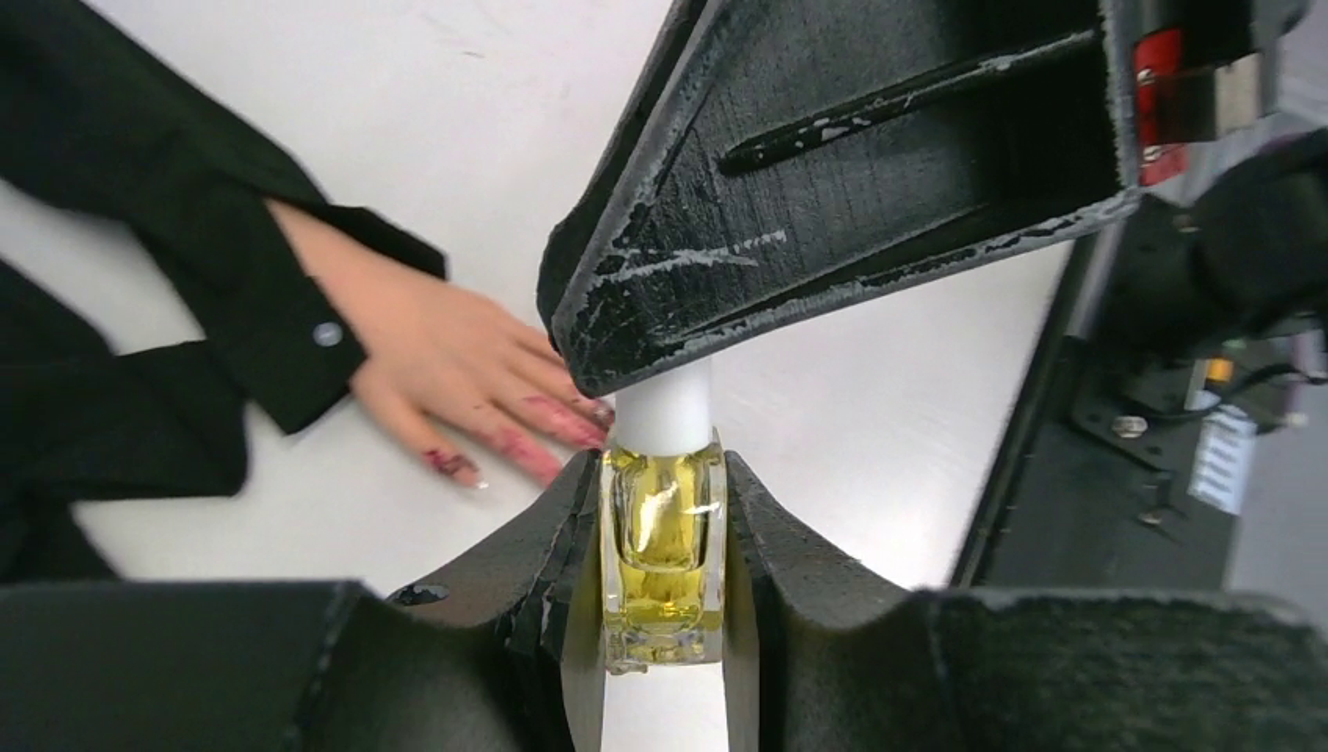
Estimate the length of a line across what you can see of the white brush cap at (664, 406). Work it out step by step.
Real size ≈ 1.5 cm
Edges: (616, 408), (710, 406)
Apparent size = √((710 - 616)² + (408 - 406)²) = 94 px
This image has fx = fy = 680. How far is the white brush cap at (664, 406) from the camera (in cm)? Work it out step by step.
Depth = focal length · real size / apparent size = 680 · 1.5 / 94 = 10.9 cm
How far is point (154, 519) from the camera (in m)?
0.333
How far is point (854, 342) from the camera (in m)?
0.416
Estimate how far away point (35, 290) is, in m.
0.341
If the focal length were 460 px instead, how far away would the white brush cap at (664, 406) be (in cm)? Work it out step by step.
Depth = focal length · real size / apparent size = 460 · 1.5 / 94 = 7.3 cm
